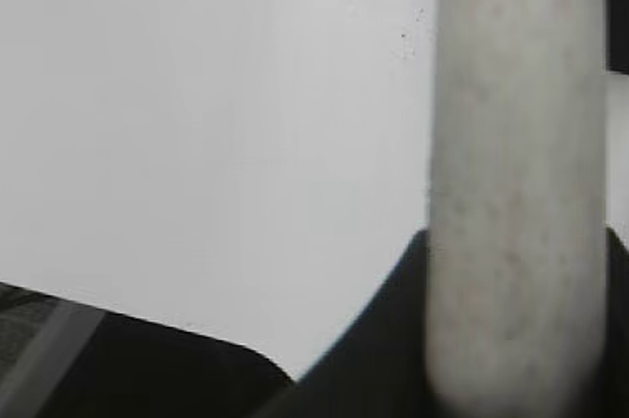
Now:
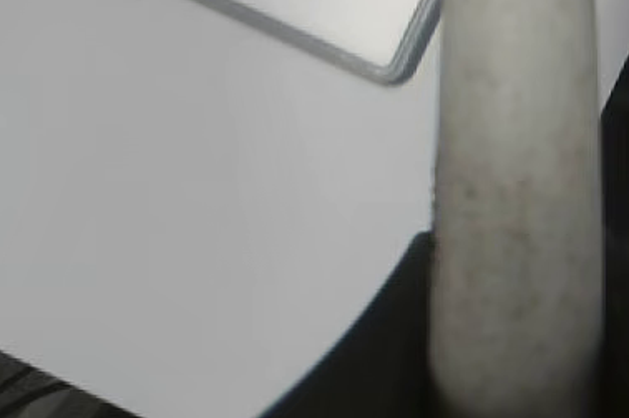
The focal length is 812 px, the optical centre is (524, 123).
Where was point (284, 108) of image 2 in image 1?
out of view
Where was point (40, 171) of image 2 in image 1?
out of view
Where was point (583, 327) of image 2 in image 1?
on the gripper
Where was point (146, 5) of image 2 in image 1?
out of view
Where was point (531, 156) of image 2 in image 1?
moved
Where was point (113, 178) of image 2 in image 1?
out of view
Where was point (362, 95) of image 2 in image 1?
out of view
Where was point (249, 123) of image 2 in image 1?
out of view
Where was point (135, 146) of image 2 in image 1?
out of view
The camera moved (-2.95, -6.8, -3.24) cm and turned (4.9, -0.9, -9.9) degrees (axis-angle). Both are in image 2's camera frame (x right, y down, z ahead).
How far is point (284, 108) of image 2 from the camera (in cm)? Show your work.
In image 1: out of view, so can't triangulate
Estimated depth ≈ 38.0 cm
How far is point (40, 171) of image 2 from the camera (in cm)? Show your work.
In image 1: out of view, so can't triangulate
Estimated depth ≈ 39.0 cm
